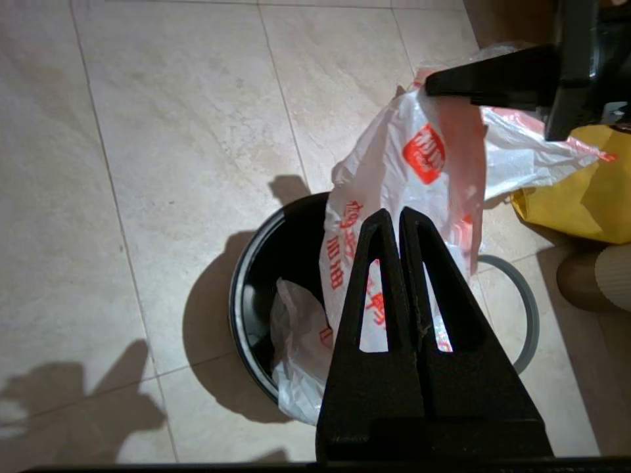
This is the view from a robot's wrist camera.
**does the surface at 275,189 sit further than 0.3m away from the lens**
Yes

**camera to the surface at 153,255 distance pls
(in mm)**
Close to 686mm.

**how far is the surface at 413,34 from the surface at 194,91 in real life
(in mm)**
Roughly 505mm.

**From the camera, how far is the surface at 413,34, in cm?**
94.6cm, roughly.

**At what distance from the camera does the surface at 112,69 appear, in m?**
It's roughly 0.738m from the lens.

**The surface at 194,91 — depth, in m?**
Around 0.770m.

